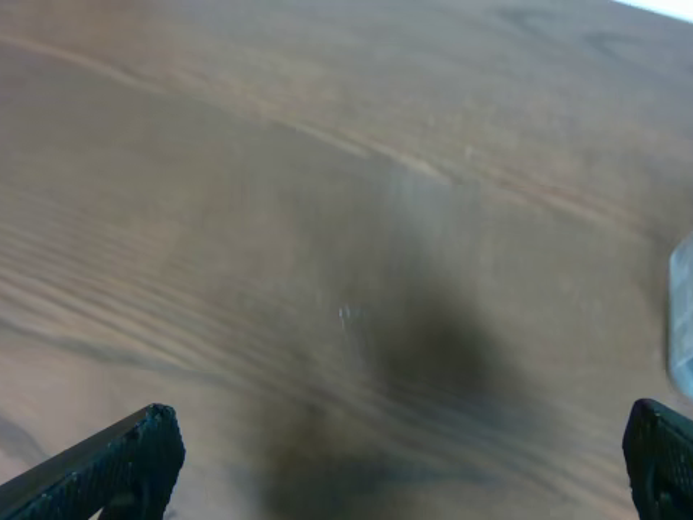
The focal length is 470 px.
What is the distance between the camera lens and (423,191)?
32.2 cm

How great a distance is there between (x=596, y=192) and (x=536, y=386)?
0.165 meters

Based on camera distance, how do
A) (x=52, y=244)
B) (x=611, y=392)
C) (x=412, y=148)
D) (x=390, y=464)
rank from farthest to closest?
(x=412, y=148), (x=52, y=244), (x=611, y=392), (x=390, y=464)

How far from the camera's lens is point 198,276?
0.280 metres

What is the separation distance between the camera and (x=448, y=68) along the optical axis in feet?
1.309

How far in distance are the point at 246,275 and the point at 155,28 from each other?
0.256 meters

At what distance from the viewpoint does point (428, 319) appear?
27.0 centimetres

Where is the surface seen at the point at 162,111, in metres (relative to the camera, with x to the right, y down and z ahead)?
(-0.132, -0.107, 0.351)

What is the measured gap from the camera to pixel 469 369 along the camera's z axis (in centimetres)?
25.5

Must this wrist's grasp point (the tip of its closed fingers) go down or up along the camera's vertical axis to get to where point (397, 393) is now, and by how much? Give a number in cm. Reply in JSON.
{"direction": "down", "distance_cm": 3.7}

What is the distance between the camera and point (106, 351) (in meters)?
0.254

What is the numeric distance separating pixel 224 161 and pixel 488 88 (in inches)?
8.88

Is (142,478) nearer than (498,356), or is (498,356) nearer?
(142,478)

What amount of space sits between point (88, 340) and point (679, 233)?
38.3 cm

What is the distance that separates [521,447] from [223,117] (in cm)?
29.4

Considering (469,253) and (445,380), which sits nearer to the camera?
(445,380)

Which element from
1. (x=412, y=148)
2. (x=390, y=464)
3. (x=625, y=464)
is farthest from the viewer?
(x=412, y=148)

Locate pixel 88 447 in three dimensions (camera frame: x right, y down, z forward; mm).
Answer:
(-41, 30, 78)

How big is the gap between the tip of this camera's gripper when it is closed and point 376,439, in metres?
0.150

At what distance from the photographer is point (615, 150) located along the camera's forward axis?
357mm

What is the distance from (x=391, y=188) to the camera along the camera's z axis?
0.323 m

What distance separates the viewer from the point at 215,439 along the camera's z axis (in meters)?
0.232

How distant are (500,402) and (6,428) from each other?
24.1 cm

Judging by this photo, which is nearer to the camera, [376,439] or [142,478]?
[142,478]

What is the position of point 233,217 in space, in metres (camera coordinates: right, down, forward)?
(-0.070, -0.027, 0.304)

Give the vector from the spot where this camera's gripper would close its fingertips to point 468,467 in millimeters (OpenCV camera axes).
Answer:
(53, 69, 133)

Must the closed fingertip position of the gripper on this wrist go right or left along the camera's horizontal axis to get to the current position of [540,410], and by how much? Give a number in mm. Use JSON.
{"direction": "right", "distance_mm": 97}
